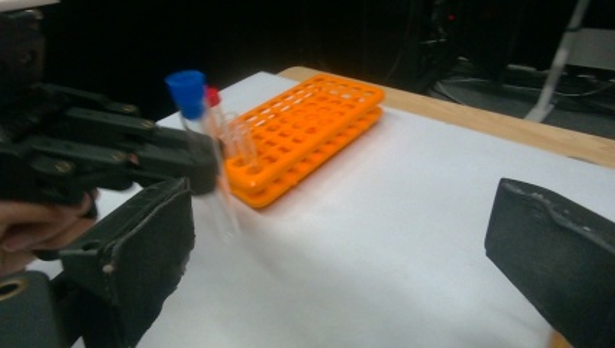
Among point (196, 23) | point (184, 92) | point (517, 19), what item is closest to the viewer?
point (184, 92)

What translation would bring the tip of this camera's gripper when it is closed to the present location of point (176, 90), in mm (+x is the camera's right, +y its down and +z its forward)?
(-69, -45, 32)

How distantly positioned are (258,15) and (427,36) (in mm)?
878

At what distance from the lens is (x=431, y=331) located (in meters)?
0.226

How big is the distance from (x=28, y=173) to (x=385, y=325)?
0.234 m

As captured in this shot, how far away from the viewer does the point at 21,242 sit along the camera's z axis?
0.172m

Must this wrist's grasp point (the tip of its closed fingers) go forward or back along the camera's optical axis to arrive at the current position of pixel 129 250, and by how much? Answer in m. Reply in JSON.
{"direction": "back", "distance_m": 0.050}

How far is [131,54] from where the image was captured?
93.6 centimetres

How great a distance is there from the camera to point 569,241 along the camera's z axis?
0.066 meters

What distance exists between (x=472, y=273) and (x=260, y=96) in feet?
1.430

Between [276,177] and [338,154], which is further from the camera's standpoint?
[338,154]

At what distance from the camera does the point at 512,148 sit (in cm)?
37.2

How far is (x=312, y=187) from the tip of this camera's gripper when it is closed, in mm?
250

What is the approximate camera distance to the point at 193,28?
1103mm

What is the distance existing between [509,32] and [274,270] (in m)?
1.602

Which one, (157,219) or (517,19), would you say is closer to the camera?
(157,219)

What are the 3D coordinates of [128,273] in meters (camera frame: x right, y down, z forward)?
(-0.035, 0.020, 0.062)

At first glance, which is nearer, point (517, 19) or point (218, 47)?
point (218, 47)

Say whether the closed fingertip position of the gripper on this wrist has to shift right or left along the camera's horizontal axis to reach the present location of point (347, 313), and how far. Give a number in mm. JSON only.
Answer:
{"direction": "right", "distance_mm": 22}

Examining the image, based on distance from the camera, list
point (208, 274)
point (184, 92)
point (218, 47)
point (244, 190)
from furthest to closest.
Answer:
point (218, 47), point (244, 190), point (208, 274), point (184, 92)

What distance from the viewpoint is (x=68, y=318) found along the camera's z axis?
0.183ft

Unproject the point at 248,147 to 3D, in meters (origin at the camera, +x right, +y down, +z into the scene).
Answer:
(-0.055, -0.025, 0.300)

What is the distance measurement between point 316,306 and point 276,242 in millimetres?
77

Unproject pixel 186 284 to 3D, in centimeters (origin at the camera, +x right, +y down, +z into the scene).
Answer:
(-10.7, 9.9, 28.0)

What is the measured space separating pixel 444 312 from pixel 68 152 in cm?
25.7

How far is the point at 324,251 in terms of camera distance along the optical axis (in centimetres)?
29.1

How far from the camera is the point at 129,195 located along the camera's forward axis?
0.388m
